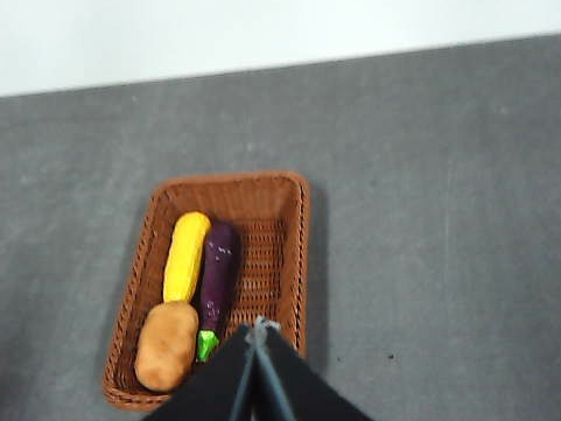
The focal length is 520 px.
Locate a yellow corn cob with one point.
x=184, y=254

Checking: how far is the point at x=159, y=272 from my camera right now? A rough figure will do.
59 cm

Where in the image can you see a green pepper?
The camera can't see the green pepper from here.

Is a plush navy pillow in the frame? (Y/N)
N

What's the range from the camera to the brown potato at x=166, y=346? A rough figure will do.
50 cm

